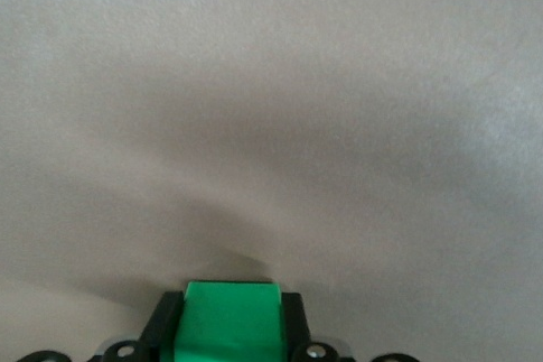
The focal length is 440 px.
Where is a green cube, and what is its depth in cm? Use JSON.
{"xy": [228, 337], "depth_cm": 12.9}
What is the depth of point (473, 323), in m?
0.163
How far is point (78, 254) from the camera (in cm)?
15.4
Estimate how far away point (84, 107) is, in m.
0.142
